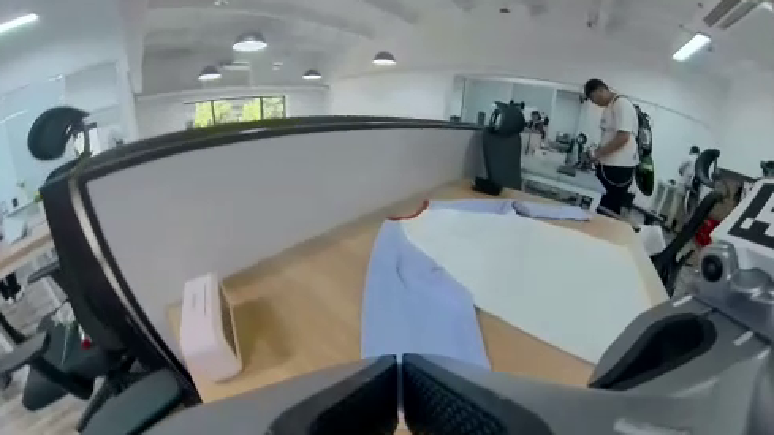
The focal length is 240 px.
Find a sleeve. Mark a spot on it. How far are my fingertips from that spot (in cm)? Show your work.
Where the fingertips would meet: pixel (409, 349), depth: about 11.0 cm
Sleeve: pixel (417, 299), depth: about 37.6 cm
Ahead = object depth - fingertip depth = 37.6 - 11.0 = 26.6 cm
Right of the fingertips: about 3.1 cm
Down from the fingertips: about 4.3 cm
Total distance = sqrt(ahead^2 + right^2 + down^2) = sqrt(26.6^2 + 3.1^2 + 4.3^2) = 27.1 cm
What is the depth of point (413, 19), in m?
4.61
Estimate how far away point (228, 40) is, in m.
3.59
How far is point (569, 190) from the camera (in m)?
1.44
